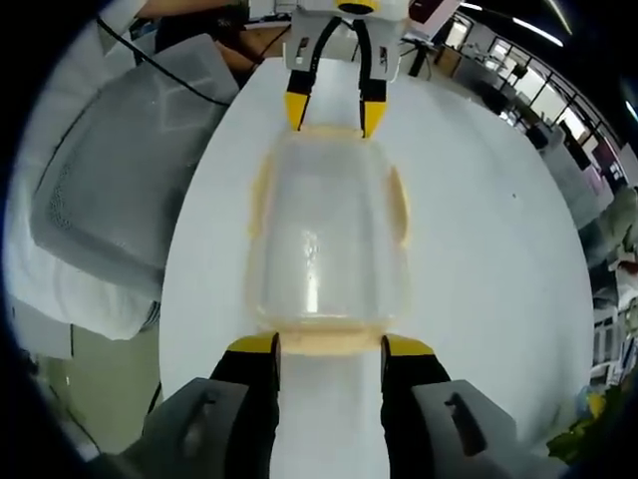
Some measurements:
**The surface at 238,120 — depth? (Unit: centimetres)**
28.8 centimetres

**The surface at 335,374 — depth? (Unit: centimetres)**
16.6 centimetres

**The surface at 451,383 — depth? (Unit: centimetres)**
5.5 centimetres

